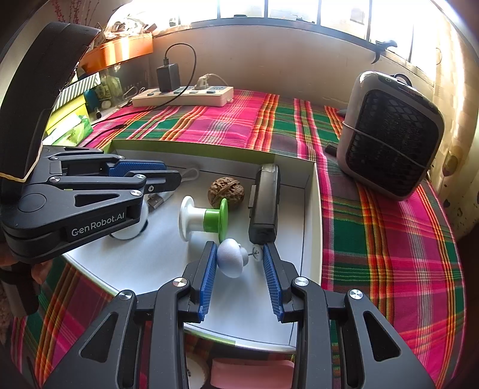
To place the white knob at the power strip, would a person move it down or up in the picture?
Answer: Up
Seen from the camera, does the power strip have to move closer or farther to get over to the green-and-white spool?
Answer: Closer
With an aperture of 40 mm, is the gripper too narrow for the white knob?
Answer: Nope
To head to the green-and-white spool, should the power strip move down or up in the image?
Answer: Down
Relative to the white knob, is the power strip farther from or closer to the camera?
Answer: Farther
